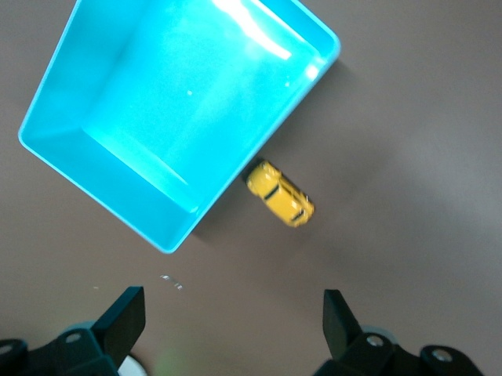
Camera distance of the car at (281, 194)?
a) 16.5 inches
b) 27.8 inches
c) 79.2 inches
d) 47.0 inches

a) 16.5 inches

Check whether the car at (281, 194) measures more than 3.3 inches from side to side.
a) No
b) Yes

a) No

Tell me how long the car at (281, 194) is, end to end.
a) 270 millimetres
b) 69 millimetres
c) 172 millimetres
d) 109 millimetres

d) 109 millimetres

